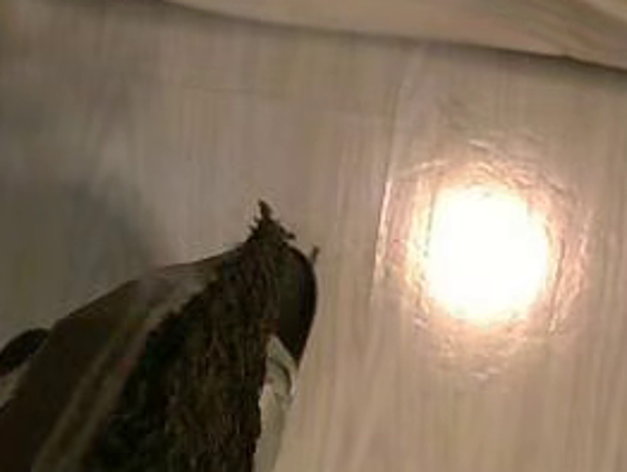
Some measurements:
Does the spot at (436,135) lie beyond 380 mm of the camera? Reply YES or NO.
YES.
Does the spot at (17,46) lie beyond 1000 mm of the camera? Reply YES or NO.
NO.
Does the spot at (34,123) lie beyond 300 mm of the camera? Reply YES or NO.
YES.
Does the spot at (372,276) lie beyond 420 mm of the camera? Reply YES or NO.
YES.
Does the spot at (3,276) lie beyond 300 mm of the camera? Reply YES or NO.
YES.
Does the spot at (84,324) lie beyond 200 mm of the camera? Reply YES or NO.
NO.
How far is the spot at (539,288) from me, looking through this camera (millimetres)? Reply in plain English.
Roughly 658 mm.
